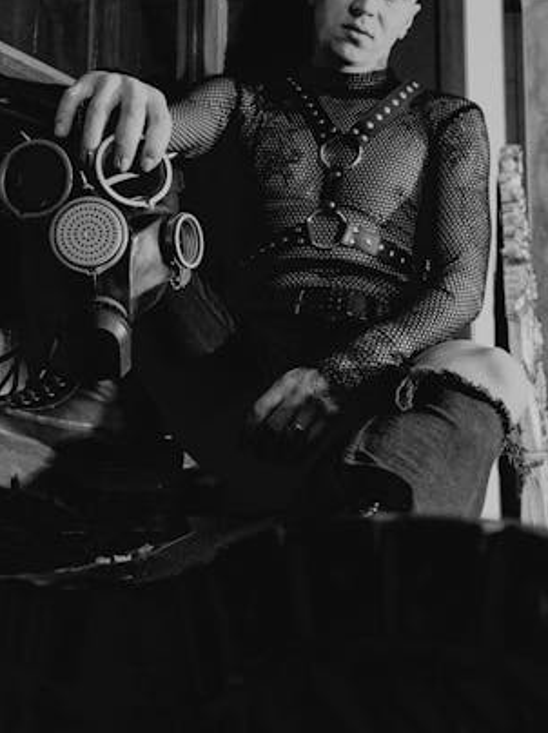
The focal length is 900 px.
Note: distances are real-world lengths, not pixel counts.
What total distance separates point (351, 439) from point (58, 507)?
0.27 m

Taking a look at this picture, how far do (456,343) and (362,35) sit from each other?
1.79ft

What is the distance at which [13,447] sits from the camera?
0.82 metres

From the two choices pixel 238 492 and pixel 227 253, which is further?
pixel 227 253

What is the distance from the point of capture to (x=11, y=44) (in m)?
1.34

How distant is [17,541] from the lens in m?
0.86

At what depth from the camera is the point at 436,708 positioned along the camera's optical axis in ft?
1.46

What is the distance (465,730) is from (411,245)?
0.84 meters

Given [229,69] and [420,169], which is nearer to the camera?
[420,169]

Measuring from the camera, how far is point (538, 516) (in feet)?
7.60

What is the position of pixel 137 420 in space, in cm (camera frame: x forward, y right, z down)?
(107, -16, 6)

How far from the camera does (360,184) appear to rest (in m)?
1.18

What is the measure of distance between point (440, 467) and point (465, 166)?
57 cm

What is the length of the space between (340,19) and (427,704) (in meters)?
1.05

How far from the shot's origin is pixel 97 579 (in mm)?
583

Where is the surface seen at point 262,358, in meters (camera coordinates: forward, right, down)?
(1.11, -0.01, -0.01)

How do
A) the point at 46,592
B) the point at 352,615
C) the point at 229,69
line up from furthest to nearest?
the point at 229,69 → the point at 46,592 → the point at 352,615

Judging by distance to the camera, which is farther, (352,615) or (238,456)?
(238,456)

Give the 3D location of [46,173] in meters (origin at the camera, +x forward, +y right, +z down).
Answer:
(0.92, -0.23, -0.20)

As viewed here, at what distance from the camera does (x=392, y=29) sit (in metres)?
1.28

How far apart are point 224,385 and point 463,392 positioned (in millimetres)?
349

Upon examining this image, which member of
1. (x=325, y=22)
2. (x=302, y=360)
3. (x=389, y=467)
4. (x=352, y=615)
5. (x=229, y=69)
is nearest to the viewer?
(x=352, y=615)

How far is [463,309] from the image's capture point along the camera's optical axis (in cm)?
109
